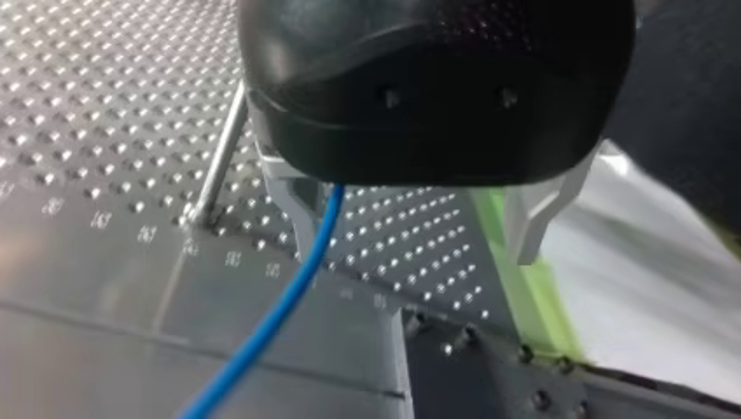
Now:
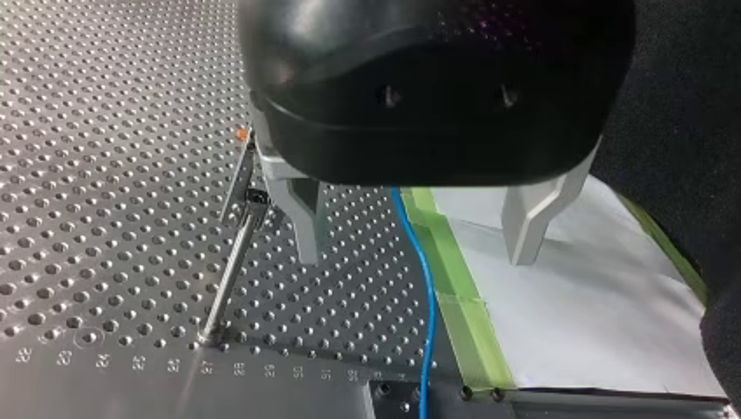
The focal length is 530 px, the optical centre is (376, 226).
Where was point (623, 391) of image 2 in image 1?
[718, 400]
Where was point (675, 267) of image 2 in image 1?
out of view
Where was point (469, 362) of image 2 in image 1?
[529, 322]
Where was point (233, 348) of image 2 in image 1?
[230, 235]
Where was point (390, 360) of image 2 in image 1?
[429, 297]
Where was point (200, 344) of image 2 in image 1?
[187, 220]
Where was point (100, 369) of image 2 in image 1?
[47, 214]
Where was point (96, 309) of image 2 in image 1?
[63, 156]
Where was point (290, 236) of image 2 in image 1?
hidden
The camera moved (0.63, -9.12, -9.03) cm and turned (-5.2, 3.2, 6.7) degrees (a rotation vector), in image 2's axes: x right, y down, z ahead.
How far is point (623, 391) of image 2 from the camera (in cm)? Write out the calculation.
Match in image 1: (718, 400)
Lens distortion: small
Corrected for the turn = (718, 400) rotated by (5.2, -3.2, -6.7) degrees = (685, 307)
Parallax in y = 307 − 391 = -84 px
Pixels from centre = 307 − 226 = 81 px
Depth = (focal length × move down − pixels from centre × move ahead) / parallax = (530 × (-9.12) − 81 × (-9.03)) / (-84) = (-4833.6 − (-731.43)) / (-84) = -4102.17 / (-84) = 48.8 cm
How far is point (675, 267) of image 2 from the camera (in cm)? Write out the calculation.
Match in image 1: out of view, so can't triangulate
Depth ≈ 72.8 cm
